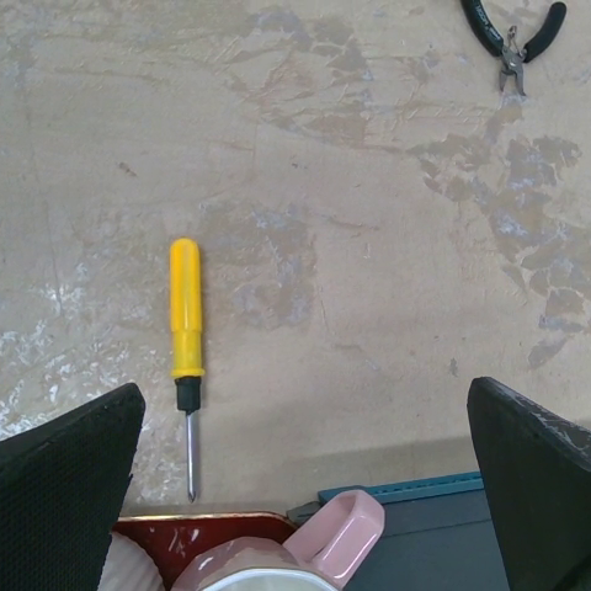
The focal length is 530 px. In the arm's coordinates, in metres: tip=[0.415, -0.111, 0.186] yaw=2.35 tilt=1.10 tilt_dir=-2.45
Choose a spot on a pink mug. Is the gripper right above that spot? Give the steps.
Pink mug: at (336, 547)
Going straight down, the gripper lands at: (271, 416)
Gap right in the picture ≈ 0.022 m
Gap up in the picture ≈ -0.055 m
Picture right, in the arm's axes = (cos(yaw), sin(yaw)) = (cos(2.35), sin(2.35)) = (-0.703, 0.711)
Picture up, in the arm's axes = (-sin(yaw), cos(yaw)) = (-0.711, -0.703)
Move = gap right × picture right + gap up × picture up = 0.022 × (-0.703, 0.711) + (-0.055) × (-0.711, -0.703) = (0.024, 0.054) m
New position = tip + move = (0.415, -0.111) + (0.024, 0.054) = (0.439, -0.057) m
Distance to move = √(0.024² + 0.054²) = 0.059 m
Lined up (within 0.02 m)? 0.059 ≥ 0.02, so no
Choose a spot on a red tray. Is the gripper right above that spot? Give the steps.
Red tray: at (200, 533)
Going straight down, the gripper lands at: (271, 416)
Gap right in the picture ≈ -0.036 m
Gap up in the picture ≈ -0.062 m
Picture right, in the arm's axes = (cos(yaw), sin(yaw)) = (cos(2.35), sin(2.35)) = (-0.703, 0.711)
Picture up, in the arm's axes = (-sin(yaw), cos(yaw)) = (-0.711, -0.703)
Move = gap right × picture right + gap up × picture up = -0.036 × (-0.703, 0.711) + (-0.062) × (-0.711, -0.703) = (0.069, 0.018) m
New position = tip + move = (0.415, -0.111) + (0.069, 0.018) = (0.484, -0.093) m
Distance to move = √(0.069² + 0.018²) = 0.071 m
Lined up (within 0.02 m)? 0.071 ≥ 0.02, so no
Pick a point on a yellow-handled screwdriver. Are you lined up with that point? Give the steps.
Yellow-handled screwdriver: at (186, 307)
Going straight down, the gripper lands at: (271, 416)
Gap right in the picture ≈ -0.051 m
Gap up in the picture ≈ 0.059 m
Picture right, in the arm's axes = (cos(yaw), sin(yaw)) = (cos(2.35), sin(2.35)) = (-0.703, 0.711)
Picture up, in the arm's axes = (-sin(yaw), cos(yaw)) = (-0.711, -0.703)
Move = gap right × picture right + gap up × picture up = -0.051 × (-0.703, 0.711) + 0.059 × (-0.711, -0.703) = (-0.006, -0.078) m
New position = tip + move = (0.415, -0.111) + (-0.006, -0.078) = (0.409, -0.189) m
Distance to move = √((-0.006)² + (-0.078)²) = 0.078 m
Lined up (within 0.02 m)? 0.078 ≥ 0.02, so no
